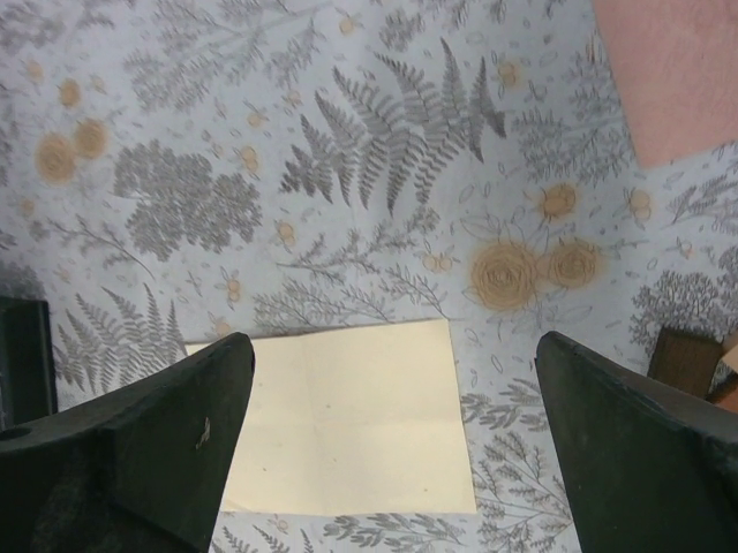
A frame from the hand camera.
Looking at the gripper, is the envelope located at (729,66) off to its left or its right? right
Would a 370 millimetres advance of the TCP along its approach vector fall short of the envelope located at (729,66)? no
